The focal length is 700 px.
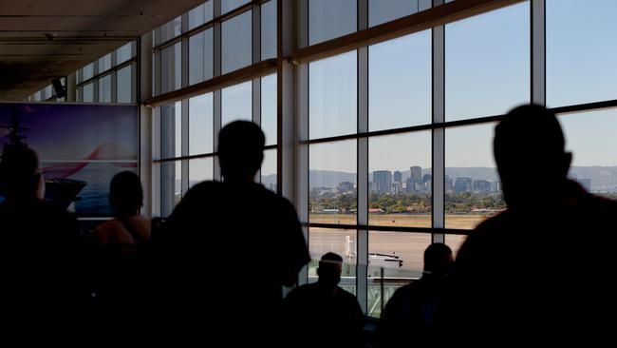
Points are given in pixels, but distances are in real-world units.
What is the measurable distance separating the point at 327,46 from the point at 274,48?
273 cm

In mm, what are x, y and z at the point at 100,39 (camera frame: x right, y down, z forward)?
(-5228, -3370, 17594)

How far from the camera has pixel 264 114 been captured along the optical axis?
51.2 ft

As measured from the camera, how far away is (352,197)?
13625mm

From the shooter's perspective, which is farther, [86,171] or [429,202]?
[86,171]

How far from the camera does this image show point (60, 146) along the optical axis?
17.6 meters

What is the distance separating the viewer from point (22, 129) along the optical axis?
1725 centimetres

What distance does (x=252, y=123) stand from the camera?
8.52 ft

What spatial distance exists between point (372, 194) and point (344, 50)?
281 cm

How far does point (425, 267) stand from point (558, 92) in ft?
17.5

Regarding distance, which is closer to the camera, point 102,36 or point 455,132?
point 455,132

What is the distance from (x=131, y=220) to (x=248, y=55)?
42.5 feet

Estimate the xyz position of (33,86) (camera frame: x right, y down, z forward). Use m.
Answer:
(-9.96, -3.18, 25.42)

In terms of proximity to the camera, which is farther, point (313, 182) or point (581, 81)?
point (313, 182)

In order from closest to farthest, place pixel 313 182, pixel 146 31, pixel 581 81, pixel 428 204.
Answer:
1. pixel 581 81
2. pixel 428 204
3. pixel 313 182
4. pixel 146 31

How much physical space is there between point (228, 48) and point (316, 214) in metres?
4.95

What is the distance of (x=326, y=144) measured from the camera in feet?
44.5

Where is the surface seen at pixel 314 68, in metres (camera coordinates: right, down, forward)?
(0.12, -2.06, 13.78)

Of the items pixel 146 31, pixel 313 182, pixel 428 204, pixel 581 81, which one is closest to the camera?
pixel 581 81

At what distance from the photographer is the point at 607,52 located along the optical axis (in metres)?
10.7

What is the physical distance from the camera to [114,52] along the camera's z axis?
21.7m

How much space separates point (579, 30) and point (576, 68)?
2.26 ft

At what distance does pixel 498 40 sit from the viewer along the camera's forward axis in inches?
448
